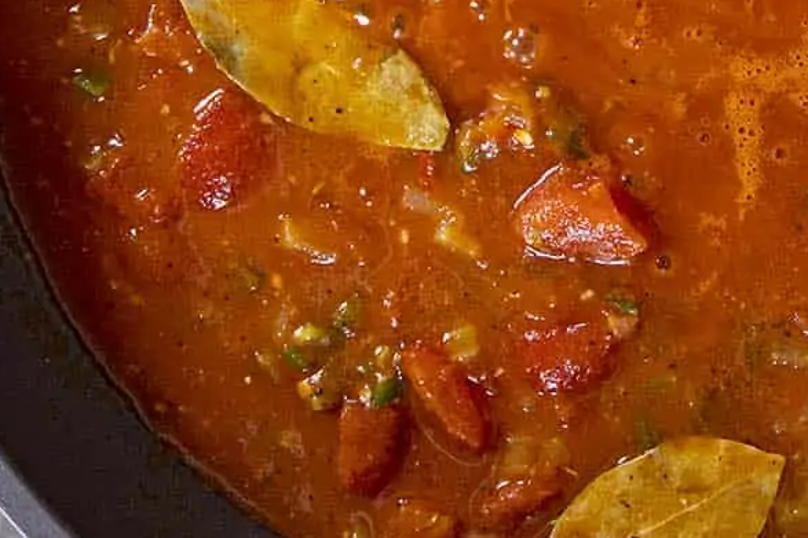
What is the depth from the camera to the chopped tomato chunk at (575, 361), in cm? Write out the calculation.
Edge pixels: (519, 342), (621, 342)
Physical span parallel to the image plane ~ 2.1 cm
Span in the image = 621 - 519 = 102 px
Focal length ~ 2980 px
Distance = focal length * physical span / span in the image = 2980 * 2.1 / 102 = 61.4 cm
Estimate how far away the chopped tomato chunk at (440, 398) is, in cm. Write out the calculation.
Edge pixels: (403, 348), (490, 444)
Physical span parallel to the image plane ~ 2.7 cm
Span in the image = sqrt((490 - 403)**2 + (444 - 348)**2) = 130 px
Distance = focal length * physical span / span in the image = 2980 * 2.7 / 130 = 61.9 cm
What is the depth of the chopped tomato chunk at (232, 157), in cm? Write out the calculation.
Edge pixels: (221, 88), (221, 209)
Physical span parallel to the image plane ~ 2.6 cm
Span in the image = 209 - 88 = 121 px
Distance = focal length * physical span / span in the image = 2980 * 2.6 / 121 = 64.0 cm
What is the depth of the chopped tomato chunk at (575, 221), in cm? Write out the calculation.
Edge pixels: (514, 219), (648, 219)
Physical span parallel to the image plane ~ 2.8 cm
Span in the image = 648 - 514 = 134 px
Distance = focal length * physical span / span in the image = 2980 * 2.8 / 134 = 62.3 cm
